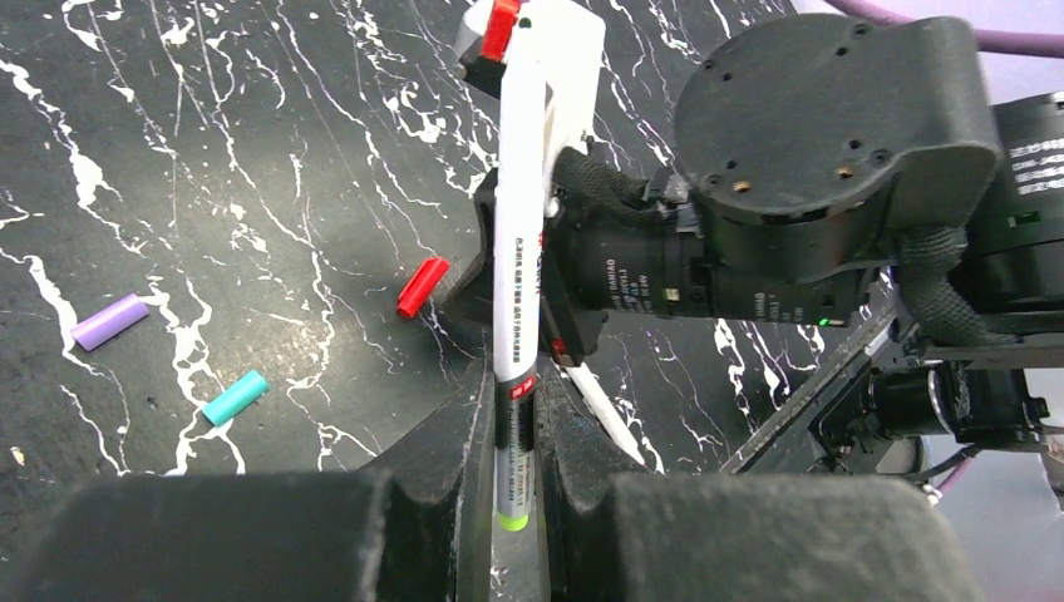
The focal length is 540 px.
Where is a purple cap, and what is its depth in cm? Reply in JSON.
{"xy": [108, 321], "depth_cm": 25.1}
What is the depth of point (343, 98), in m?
0.341
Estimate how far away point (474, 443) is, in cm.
8.8
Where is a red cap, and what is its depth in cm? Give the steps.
Pixel: (422, 286)
Edge pixels: (400, 315), (441, 257)
Size in the image = √((441 − 400)² + (315 − 257)²) = 71 px
True size ≈ 4.4 cm
Distance from the camera = focal length × true size / size in the image = 540 × 4.4 / 71 = 33.5 cm
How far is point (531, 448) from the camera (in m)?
0.130
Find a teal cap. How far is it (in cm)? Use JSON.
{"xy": [236, 396], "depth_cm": 26.7}
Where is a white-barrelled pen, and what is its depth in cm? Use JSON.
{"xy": [521, 202], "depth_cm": 10.8}
